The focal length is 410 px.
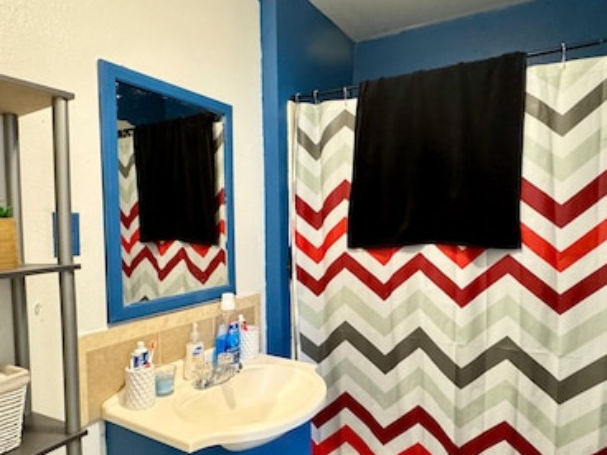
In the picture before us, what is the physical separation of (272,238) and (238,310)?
13.6 inches

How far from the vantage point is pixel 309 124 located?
181 cm

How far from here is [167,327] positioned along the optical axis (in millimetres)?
1357

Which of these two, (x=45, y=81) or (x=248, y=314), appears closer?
(x=45, y=81)

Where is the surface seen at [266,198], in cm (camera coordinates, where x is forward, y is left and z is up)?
(179, 16, 12)

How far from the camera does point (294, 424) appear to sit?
1069mm

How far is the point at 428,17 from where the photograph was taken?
2.17 m

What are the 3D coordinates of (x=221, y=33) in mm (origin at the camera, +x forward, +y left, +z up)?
(1598, 308, 724)

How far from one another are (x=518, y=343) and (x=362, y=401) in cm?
66

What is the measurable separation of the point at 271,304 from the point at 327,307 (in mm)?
244

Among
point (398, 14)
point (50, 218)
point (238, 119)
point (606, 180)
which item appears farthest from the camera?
point (398, 14)

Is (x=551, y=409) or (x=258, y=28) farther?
(x=258, y=28)

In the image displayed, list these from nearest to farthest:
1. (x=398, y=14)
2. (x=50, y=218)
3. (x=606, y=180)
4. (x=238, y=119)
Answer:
1. (x=50, y=218)
2. (x=606, y=180)
3. (x=238, y=119)
4. (x=398, y=14)

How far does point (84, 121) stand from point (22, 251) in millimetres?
392

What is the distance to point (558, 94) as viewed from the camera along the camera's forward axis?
54.9 inches

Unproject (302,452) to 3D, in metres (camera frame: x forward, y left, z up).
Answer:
(1.40, 0.00, -0.78)

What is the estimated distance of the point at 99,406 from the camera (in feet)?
3.76

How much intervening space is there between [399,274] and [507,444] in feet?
2.35

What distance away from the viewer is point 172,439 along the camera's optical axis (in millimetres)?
983

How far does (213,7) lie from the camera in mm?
1564

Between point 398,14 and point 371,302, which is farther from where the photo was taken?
point 398,14

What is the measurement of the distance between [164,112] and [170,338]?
75 cm

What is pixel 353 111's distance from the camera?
5.59 feet
